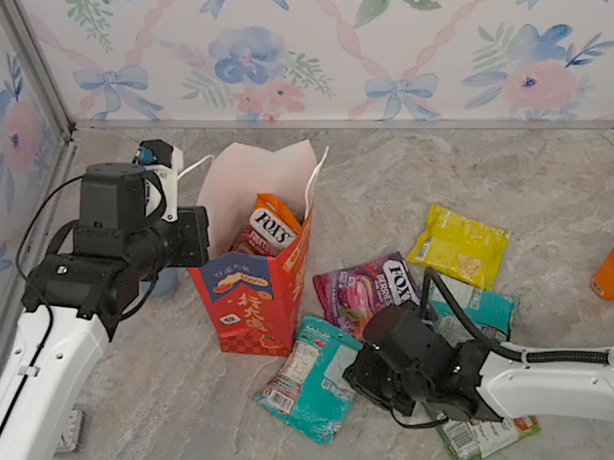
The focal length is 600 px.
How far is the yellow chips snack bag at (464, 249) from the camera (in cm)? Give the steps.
Edges: (424, 234), (503, 264)
Physical span: about 13.9 cm
Span in the image = sqrt((503 - 424)^2 + (264 - 234)^2) = 85 px
Distance from the camera = focal length * physical span / span in the image = 600 * 13.9 / 85 = 98.1 cm
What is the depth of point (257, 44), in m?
1.13
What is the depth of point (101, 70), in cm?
116.3
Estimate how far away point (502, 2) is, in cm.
106.0
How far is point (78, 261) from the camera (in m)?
0.54
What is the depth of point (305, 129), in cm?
122.6
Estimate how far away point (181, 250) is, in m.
0.69
